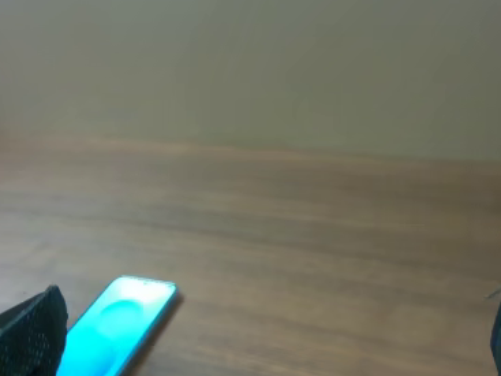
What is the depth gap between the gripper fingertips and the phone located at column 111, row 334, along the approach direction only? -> 0.193 m
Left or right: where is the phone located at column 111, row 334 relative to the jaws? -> Left
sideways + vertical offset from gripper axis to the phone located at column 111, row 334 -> 0.140 m to the left, 0.212 m down
